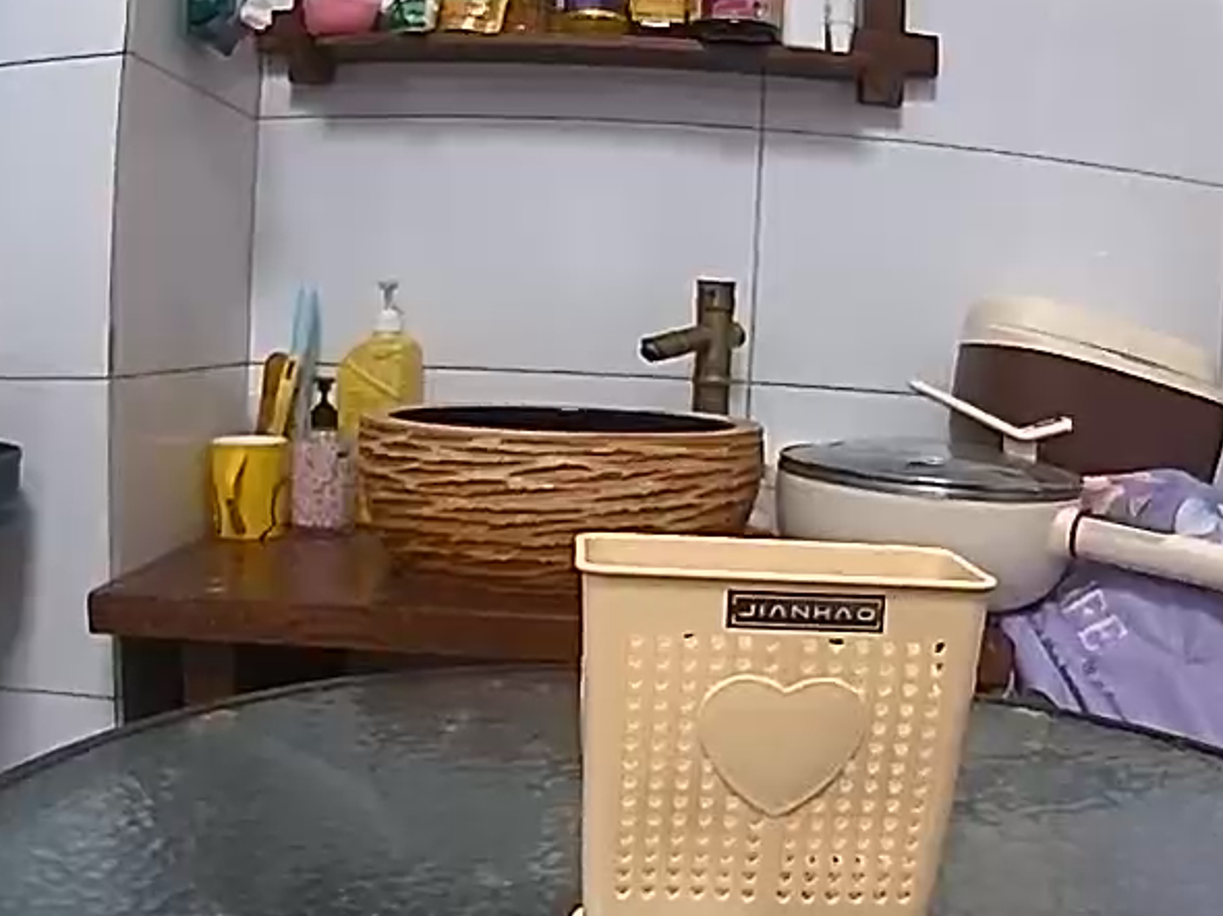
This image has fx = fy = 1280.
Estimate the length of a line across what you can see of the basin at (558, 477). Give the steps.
Real size: about 35.3 cm
Edge pixels: (363, 487), (754, 504)
Size in pixels = sqrt((754 - 363)^2 + (504 - 487)^2) = 391 px
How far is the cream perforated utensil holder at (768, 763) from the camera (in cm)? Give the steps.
Real size: about 13.1 cm
Edge pixels: (584, 759), (957, 768)
Size in pixels = sqrt((957 - 584)^2 + (768 - 759)^2) = 373 px
Depth = focal length * real size / size in pixels = 1280 * 13.1 / 373 = 45.0 cm
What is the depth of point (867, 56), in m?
1.306
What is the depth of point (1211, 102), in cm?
135.2
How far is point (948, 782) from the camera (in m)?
0.433
